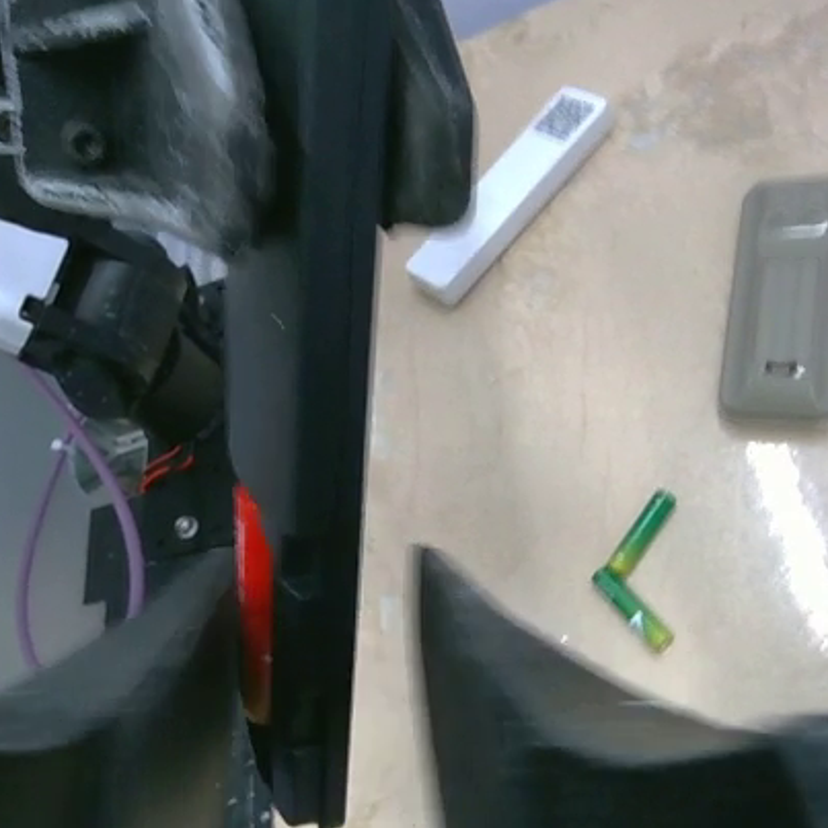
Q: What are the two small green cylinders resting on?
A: They are lying on a shiny beige tabletop.
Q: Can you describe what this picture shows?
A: A close view past black robotic parts shows a worn, light-coloured table holding a long white object with a square code on it, a grey plastic item and two green batteries.
Q: How long is the white remote at (510, 167)? Reply in plain English.
A: Roughly 15.2 cm.
Q: What's the range from the camera to the grey remote at (787, 300)? Reply in plain English.
A: The camera is 36.6 cm from the grey remote at (787, 300).
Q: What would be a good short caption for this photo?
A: Robot gripper above a cluttered workbench
